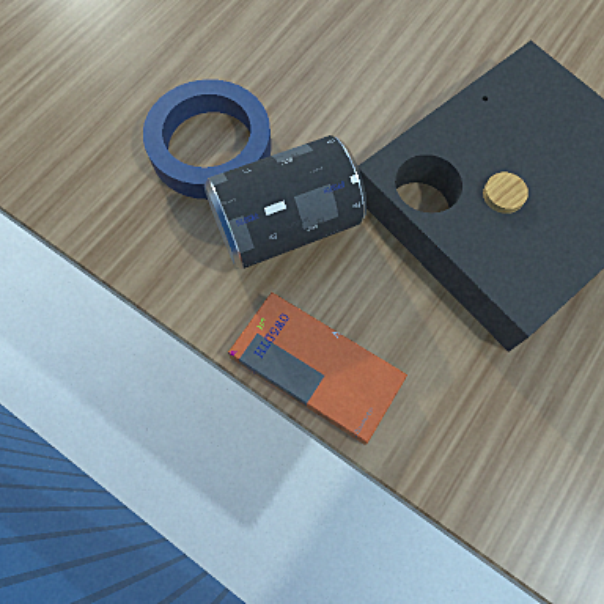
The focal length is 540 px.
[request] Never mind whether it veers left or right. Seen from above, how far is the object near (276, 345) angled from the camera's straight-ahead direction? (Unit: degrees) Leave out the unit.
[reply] 57
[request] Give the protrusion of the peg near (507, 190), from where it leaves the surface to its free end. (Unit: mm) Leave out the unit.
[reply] 8
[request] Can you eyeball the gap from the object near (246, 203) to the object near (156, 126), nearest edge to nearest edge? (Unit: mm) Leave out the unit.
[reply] 10
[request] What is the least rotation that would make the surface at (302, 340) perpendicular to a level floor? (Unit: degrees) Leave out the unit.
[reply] 90
